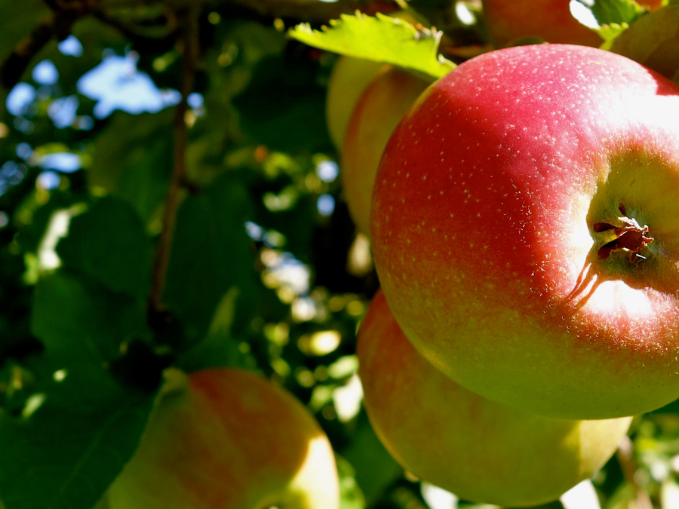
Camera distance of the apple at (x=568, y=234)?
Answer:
184 mm
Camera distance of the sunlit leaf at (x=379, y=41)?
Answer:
218 mm
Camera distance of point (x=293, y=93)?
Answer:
364 mm
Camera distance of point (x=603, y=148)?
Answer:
188 mm
